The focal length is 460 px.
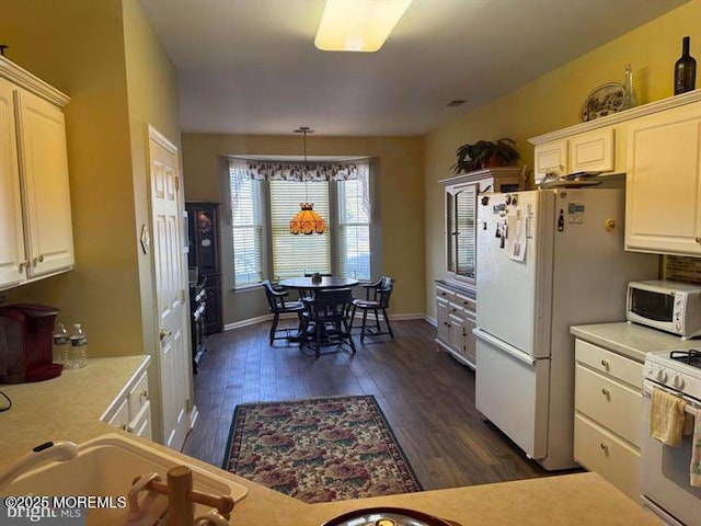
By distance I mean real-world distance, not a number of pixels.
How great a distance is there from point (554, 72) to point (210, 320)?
5.07m

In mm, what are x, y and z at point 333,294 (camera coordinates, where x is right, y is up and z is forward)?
(-195, -359, 5352)

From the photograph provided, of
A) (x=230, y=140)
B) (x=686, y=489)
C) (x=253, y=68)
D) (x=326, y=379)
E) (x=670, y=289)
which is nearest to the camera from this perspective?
(x=686, y=489)

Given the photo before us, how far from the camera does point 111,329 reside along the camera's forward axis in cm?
232

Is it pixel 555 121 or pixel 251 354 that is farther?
pixel 251 354

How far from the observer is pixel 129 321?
2324mm

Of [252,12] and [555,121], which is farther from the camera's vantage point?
[555,121]

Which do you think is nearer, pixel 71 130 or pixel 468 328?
pixel 71 130

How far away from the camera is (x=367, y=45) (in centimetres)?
235

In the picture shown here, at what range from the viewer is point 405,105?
499 centimetres

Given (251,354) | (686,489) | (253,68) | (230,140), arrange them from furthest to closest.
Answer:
(230,140) → (251,354) → (253,68) → (686,489)

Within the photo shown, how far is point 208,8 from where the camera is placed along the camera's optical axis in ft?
8.52

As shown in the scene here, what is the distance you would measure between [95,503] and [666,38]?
358 cm

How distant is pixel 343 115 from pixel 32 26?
355 cm

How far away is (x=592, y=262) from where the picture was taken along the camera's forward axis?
2.83m

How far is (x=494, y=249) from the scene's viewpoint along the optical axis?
3285 millimetres

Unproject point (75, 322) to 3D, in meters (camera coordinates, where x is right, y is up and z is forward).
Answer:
(-1.36, -0.29, 2.29)

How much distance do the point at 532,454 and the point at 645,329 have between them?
3.32 ft

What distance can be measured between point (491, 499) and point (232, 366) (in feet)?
14.1

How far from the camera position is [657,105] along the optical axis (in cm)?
244

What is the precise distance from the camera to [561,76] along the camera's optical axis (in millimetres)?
3777

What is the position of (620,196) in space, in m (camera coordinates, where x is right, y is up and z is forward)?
(1.64, 0.40, 2.83)

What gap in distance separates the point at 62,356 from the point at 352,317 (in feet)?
12.9
